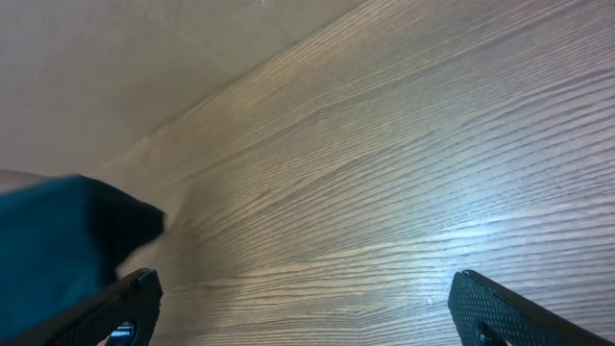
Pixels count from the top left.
finger-to-navy cloth @ (x=75, y=225) gap: 35 cm.
